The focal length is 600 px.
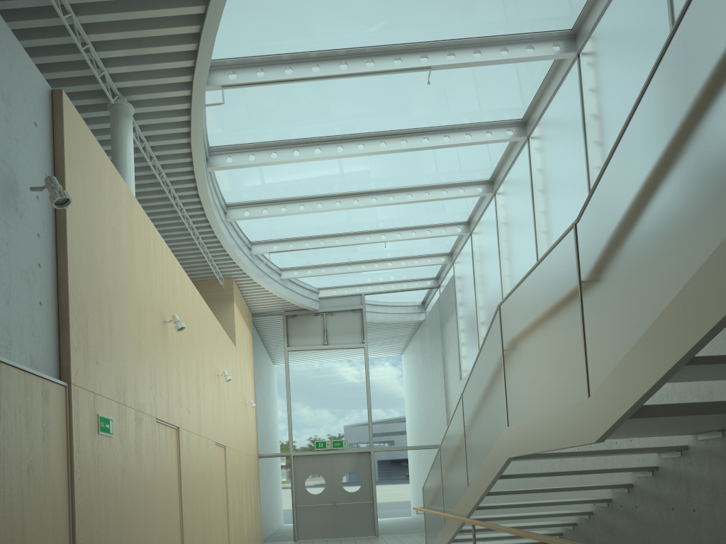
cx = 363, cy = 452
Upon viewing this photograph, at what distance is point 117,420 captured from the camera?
491cm

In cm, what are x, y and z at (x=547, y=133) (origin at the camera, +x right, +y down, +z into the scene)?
(237, -410, 774)

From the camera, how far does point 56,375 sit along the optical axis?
4.00 metres

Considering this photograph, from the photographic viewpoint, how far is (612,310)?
9.86 feet

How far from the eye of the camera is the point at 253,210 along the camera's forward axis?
9902 mm

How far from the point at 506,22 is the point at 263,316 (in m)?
9.52

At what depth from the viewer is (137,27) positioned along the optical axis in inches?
205

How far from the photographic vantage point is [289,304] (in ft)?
47.7

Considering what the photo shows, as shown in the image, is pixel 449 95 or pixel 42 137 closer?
pixel 42 137

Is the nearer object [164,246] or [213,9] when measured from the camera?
[213,9]

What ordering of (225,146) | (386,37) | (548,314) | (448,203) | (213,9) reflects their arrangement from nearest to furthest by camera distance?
(548,314) < (213,9) < (386,37) < (225,146) < (448,203)

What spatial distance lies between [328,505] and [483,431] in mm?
9517

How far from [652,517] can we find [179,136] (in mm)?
6557

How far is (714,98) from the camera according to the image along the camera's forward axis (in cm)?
217

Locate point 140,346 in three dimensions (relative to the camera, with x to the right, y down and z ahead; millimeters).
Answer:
(-2084, -986, 5628)

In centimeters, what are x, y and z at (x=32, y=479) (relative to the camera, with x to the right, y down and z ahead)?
(-193, 16, 353)

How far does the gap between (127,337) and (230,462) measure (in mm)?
5322

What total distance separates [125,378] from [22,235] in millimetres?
1664

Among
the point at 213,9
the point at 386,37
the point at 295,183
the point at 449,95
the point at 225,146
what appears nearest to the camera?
the point at 213,9

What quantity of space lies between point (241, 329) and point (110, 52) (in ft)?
24.4

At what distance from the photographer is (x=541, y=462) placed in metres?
8.52

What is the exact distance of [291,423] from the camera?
14.8 metres

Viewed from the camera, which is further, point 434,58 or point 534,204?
point 534,204
